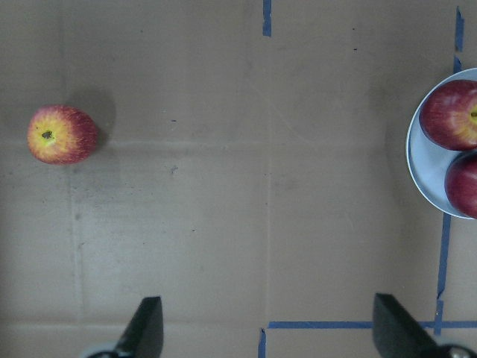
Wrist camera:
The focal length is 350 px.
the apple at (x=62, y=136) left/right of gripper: left
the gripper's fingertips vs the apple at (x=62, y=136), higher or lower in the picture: lower
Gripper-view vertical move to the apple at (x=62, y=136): up
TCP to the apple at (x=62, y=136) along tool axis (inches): 8
